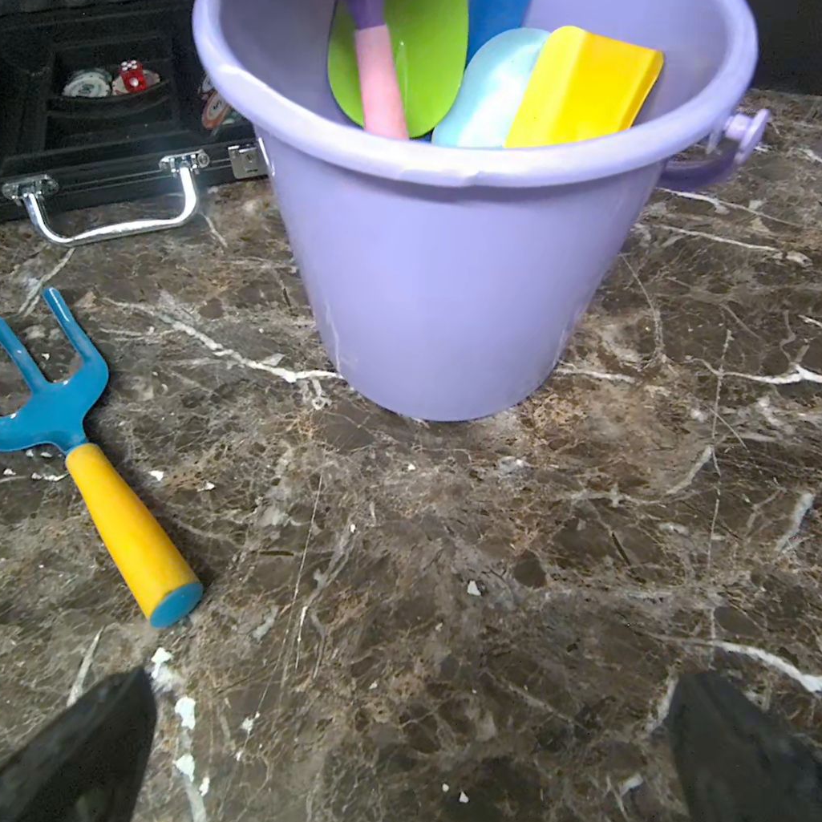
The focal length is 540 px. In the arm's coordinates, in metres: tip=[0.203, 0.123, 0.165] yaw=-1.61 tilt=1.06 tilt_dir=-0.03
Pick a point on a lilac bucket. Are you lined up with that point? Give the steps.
Lilac bucket: pixel (457, 249)
Spot straight below the gripper: (413, 746)
Gap right in the picture ~ 0.016 m
Gap up in the picture ~ 0.130 m
Picture right, in the arm's axes = (cos(yaw), sin(yaw)) = (cos(-1.61), sin(-1.61)) = (-0.039, -0.999)
Picture up, in the arm's axes = (-sin(yaw), cos(yaw)) = (0.999, -0.039)
Move = gap right * picture right + gap up * picture up = 0.016 * (-0.039, -0.999) + 0.130 * (0.999, -0.039) = (0.129, -0.021) m
Goal = tip + move = (0.203, 0.123) + (0.129, -0.021) = (0.332, 0.102) m
Length of the move = sqrt(0.129**2 + (-0.021)**2) = 0.131 m
Lined up (within 0.02 m)? 0.131 >= 0.02, so no
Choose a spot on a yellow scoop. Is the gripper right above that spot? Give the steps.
Yellow scoop: pixel (591, 83)
Spot straight below the gripper: (413, 746)
Gap right in the picture ~ 0.085 m
Gap up in the picture ~ 0.243 m
Picture right, in the arm's axes = (cos(yaw), sin(yaw)) = (cos(-1.61), sin(-1.61)) = (-0.039, -0.999)
Picture up, in the arm's axes = (-sin(yaw), cos(yaw)) = (0.999, -0.039)
Move = gap right * picture right + gap up * picture up = 0.085 * (-0.039, -0.999) + 0.243 * (0.999, -0.039) = (0.239, -0.094) m
Goal = tip + move = (0.203, 0.123) + (0.239, -0.094) = (0.442, 0.029) m
Length of the move = sqrt(0.239**2 + (-0.094)**2) = 0.257 m
Lined up (within 0.02 m)? 0.257 >= 0.02, so no
